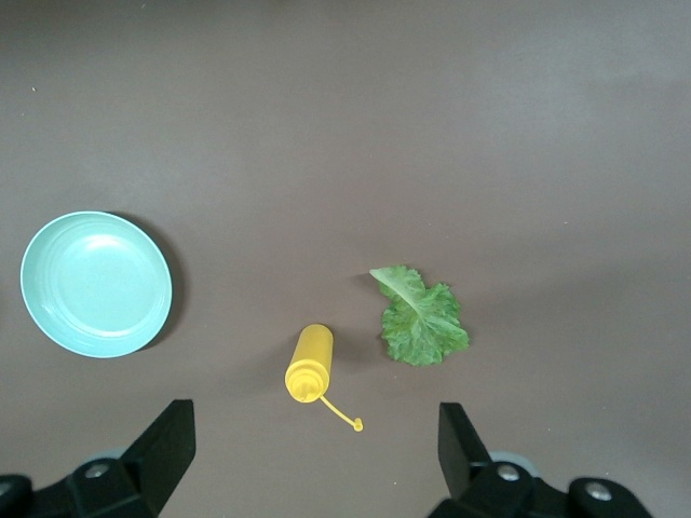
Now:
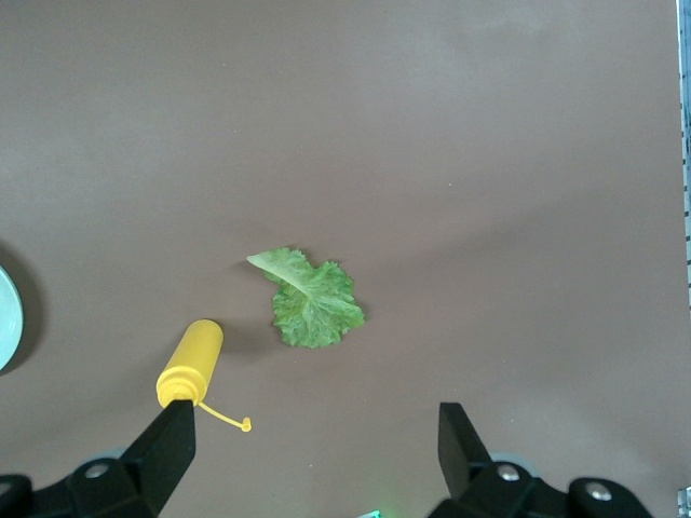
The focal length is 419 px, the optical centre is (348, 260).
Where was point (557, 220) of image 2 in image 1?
[675, 269]
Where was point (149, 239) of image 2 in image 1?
[282, 244]
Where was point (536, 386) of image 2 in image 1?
[637, 441]
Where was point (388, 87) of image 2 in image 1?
[515, 127]
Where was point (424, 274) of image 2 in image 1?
[531, 307]
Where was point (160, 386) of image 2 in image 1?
[290, 375]
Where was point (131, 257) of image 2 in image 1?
[264, 259]
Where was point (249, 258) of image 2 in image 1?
[372, 271]
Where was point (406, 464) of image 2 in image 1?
hidden
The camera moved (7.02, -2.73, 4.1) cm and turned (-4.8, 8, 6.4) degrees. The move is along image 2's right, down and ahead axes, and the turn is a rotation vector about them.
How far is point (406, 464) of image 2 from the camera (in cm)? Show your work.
Match in image 1: hidden, so can't triangulate
Depth ≈ 64.3 cm
